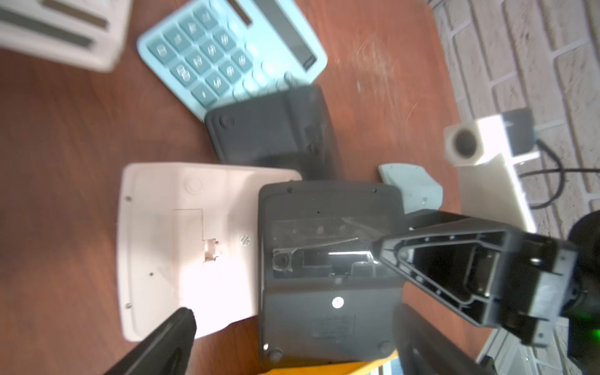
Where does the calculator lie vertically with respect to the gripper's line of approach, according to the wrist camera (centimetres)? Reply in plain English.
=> Offset is 11.0 centimetres up.
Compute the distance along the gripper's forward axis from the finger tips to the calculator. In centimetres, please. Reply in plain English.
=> About 16.6 centimetres along the axis.
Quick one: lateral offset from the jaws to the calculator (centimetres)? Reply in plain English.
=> Roughly 6.6 centimetres to the left for the calculator.
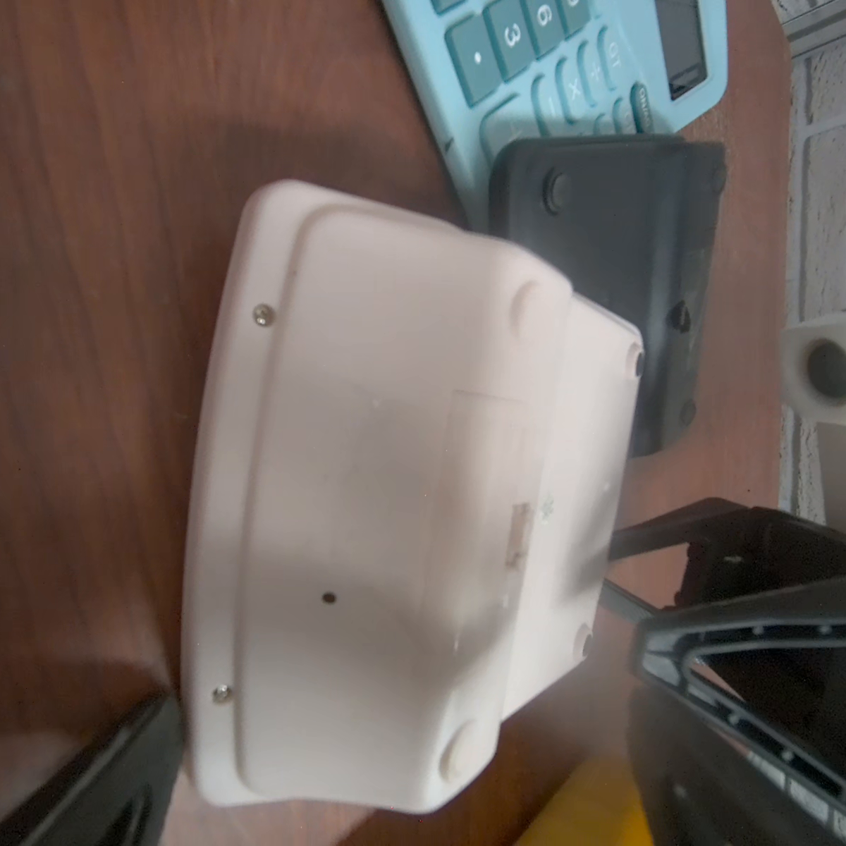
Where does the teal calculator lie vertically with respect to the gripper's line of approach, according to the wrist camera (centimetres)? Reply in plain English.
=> Offset is 11.5 centimetres up.
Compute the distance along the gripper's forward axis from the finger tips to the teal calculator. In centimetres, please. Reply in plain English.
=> About 10.7 centimetres along the axis.
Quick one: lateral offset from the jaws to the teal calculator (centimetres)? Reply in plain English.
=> Roughly 3.3 centimetres to the right for the teal calculator.
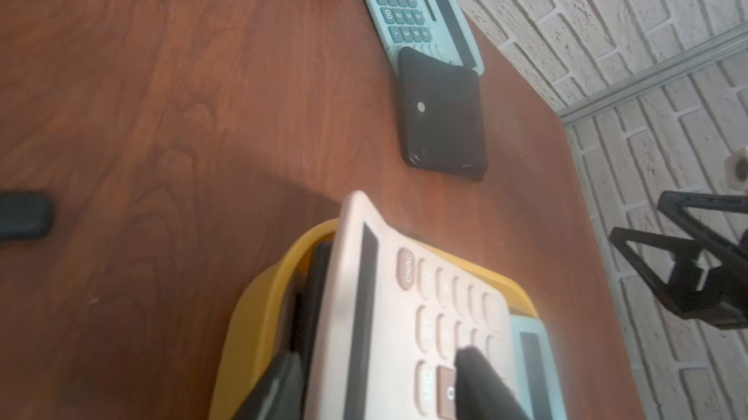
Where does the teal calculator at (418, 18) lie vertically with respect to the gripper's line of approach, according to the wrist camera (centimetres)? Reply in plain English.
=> Offset is 3.3 centimetres up.
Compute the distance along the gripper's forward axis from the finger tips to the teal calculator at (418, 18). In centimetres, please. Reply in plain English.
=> About 38.0 centimetres along the axis.
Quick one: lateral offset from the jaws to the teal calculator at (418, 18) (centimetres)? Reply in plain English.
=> Roughly 4.5 centimetres to the right for the teal calculator at (418, 18).
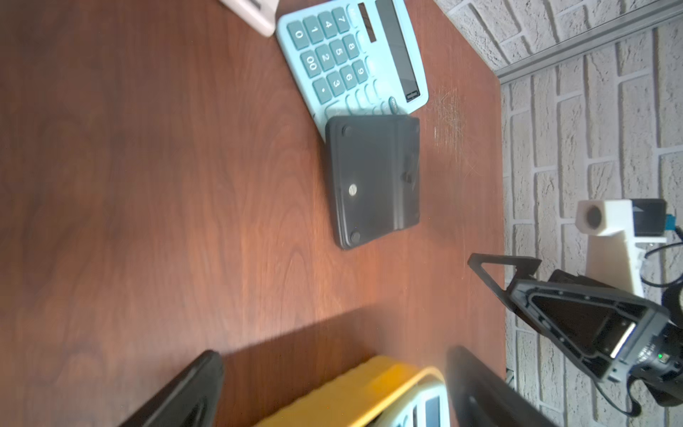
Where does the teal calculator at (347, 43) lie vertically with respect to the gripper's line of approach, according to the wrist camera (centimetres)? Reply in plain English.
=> Offset is 12.5 centimetres up.
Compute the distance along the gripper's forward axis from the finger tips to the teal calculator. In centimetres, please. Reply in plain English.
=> About 20.4 centimetres along the axis.
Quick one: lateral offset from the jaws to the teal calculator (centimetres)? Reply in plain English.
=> Roughly 1.0 centimetres to the right for the teal calculator.
